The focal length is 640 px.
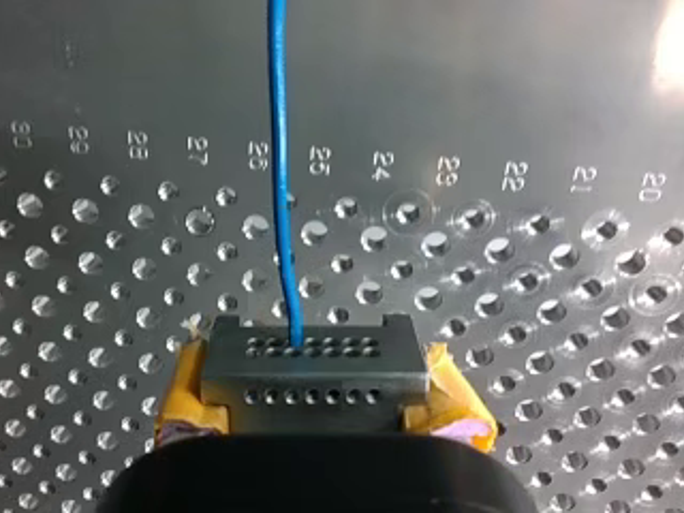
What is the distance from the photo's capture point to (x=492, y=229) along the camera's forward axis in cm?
20.9

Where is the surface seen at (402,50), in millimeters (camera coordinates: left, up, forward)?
(-18, 60, 191)

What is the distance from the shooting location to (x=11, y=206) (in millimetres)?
221

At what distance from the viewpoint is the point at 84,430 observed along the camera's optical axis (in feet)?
0.841

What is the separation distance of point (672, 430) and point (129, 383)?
0.200 metres

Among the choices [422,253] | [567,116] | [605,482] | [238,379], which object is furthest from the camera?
[605,482]

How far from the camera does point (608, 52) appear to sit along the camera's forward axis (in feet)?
0.613

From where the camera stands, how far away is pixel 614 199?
0.665 ft

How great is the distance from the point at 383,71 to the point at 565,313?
0.099 meters

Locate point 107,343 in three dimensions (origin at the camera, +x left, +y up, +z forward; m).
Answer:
(0.089, -0.033, 0.239)

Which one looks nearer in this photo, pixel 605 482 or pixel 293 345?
pixel 293 345

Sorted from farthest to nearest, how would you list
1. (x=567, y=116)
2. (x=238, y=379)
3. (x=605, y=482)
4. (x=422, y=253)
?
(x=605, y=482) → (x=422, y=253) → (x=567, y=116) → (x=238, y=379)

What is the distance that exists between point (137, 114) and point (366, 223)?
0.082m

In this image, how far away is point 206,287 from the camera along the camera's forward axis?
0.226m

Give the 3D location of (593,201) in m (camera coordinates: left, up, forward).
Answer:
(-0.077, 0.017, 0.203)

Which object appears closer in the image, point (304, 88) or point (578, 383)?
point (304, 88)

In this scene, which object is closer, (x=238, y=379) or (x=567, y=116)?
(x=238, y=379)

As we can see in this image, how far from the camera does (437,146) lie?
0.200 meters

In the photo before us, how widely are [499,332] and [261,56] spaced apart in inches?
4.70

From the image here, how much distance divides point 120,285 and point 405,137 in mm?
115

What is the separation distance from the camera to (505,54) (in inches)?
7.44

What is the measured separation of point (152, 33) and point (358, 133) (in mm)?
69

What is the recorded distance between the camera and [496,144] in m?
0.199
